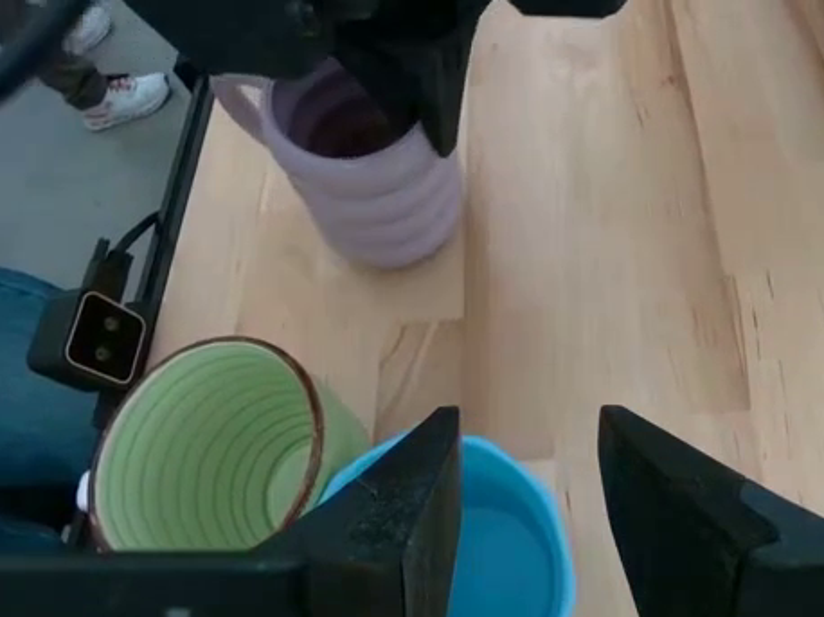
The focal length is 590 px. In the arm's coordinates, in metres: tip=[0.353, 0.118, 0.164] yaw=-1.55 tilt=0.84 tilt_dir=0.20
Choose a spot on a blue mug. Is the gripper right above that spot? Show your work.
Blue mug: pixel (511, 592)
Spot straight below the gripper: (585, 541)
Offset right in the picture ≈ -0.033 m
Offset up in the picture ≈ -0.020 m
Picture right, in the arm's axes = (cos(yaw), sin(yaw)) = (cos(-1.55), sin(-1.55)) = (0.021, -1.000)
Picture up, in the arm's axes = (-sin(yaw), cos(yaw)) = (1.000, 0.021)
Move = offset right * picture right + offset up * picture up = -0.033 * (0.021, -1.000) + (-0.020) * (1.000, 0.021) = (-0.021, 0.033) m
Target = tip + move = (0.353, 0.118) + (-0.021, 0.033) = (0.332, 0.151) m
Distance to move = sqrt((-0.021)^2 + 0.033^2) = 0.039 m
Lined up (within 0.02 m)? 0.039 >= 0.02, so no
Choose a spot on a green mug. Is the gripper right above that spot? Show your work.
Green mug: pixel (231, 438)
Spot straight below the gripper: (585, 541)
Offset right in the picture ≈ -0.147 m
Offset up in the picture ≈ 0.039 m
Picture right, in the arm's axes = (cos(yaw), sin(yaw)) = (cos(-1.55), sin(-1.55)) = (0.021, -1.000)
Picture up, in the arm's axes = (-sin(yaw), cos(yaw)) = (1.000, 0.021)
Move = offset right * picture right + offset up * picture up = -0.147 * (0.021, -1.000) + 0.039 * (1.000, 0.021) = (0.036, 0.148) m
Target = tip + move = (0.353, 0.118) + (0.036, 0.148) = (0.389, 0.266) m
Distance to move = sqrt(0.036^2 + 0.148^2) = 0.152 m
Lined up (within 0.02 m)? 0.152 >= 0.02, so no
